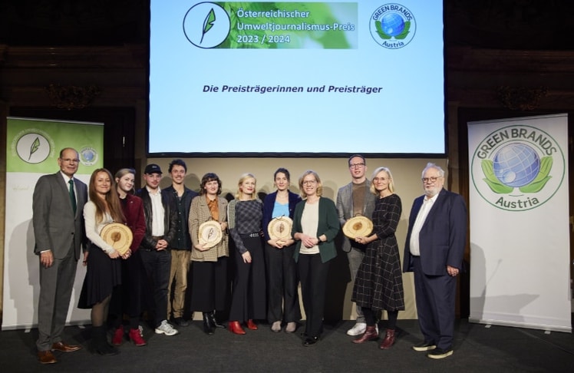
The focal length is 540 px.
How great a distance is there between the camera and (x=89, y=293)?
385 centimetres

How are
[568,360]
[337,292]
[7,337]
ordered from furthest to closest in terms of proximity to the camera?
[337,292], [7,337], [568,360]

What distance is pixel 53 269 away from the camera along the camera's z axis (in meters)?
3.91

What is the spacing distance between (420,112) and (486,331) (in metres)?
2.20

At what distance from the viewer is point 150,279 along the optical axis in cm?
459

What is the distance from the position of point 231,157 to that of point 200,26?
1360mm

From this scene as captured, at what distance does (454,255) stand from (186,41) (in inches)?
132

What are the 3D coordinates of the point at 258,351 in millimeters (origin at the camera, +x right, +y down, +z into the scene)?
(-215, 1268, 4148)

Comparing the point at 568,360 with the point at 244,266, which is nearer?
the point at 568,360

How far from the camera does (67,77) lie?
228 inches

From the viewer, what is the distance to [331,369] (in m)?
3.68

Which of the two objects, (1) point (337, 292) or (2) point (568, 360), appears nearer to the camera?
(2) point (568, 360)

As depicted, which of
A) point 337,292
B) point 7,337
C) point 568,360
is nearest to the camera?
point 568,360

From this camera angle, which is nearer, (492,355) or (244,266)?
(492,355)

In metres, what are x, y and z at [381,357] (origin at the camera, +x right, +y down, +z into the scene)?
(0.70, 1.26, 4.00)

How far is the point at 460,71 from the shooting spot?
5.95 m

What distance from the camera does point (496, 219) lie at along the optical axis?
5.21 metres

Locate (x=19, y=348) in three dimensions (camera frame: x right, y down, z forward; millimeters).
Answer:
(-2131, 1287, 4312)

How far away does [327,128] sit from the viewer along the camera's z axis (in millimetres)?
5449

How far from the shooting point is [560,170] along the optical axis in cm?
496

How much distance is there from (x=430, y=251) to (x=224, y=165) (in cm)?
246

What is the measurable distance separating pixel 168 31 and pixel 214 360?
330cm

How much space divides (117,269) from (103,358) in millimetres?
652
